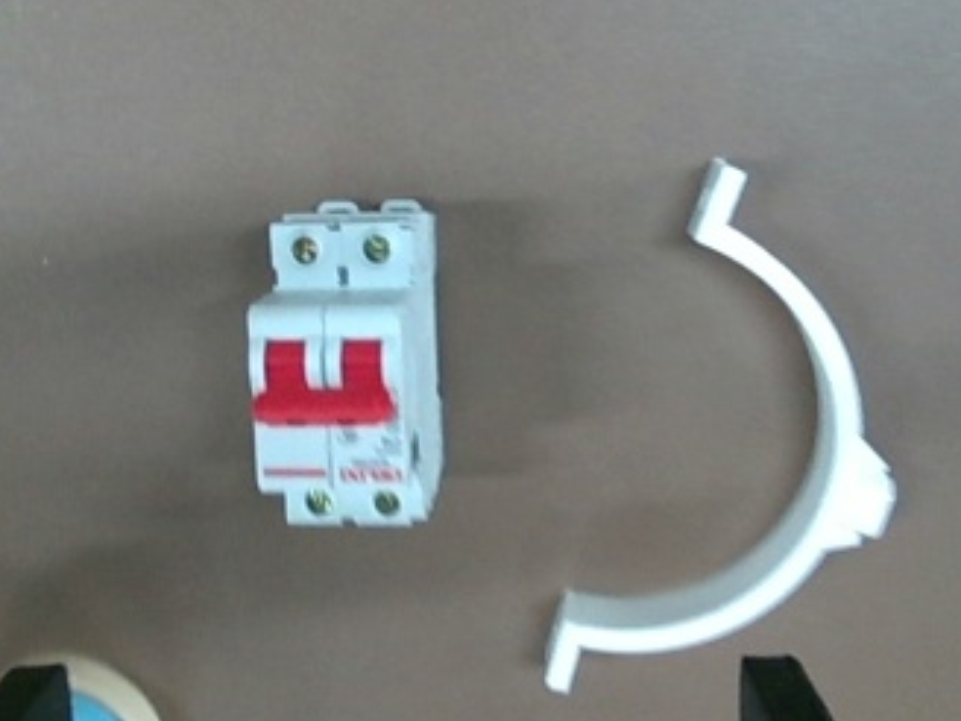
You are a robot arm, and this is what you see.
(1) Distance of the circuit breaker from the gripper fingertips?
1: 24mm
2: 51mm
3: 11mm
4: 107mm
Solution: 4: 107mm
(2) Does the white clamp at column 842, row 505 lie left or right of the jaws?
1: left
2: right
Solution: 2: right
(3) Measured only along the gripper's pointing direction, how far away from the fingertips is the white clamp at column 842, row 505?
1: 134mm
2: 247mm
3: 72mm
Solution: 1: 134mm
